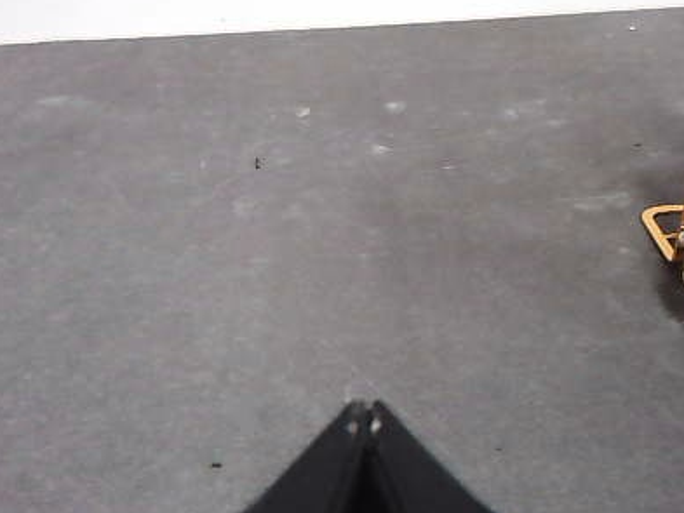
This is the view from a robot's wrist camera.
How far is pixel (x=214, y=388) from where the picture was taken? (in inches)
12.4 in.
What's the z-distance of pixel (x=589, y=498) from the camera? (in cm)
About 25.9 cm from the camera.
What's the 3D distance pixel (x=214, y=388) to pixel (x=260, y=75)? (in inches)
About 14.4 in.
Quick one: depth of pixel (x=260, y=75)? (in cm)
It's 62.3 cm away.
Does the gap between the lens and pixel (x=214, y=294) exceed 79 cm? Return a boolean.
false
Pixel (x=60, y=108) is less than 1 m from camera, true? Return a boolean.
true
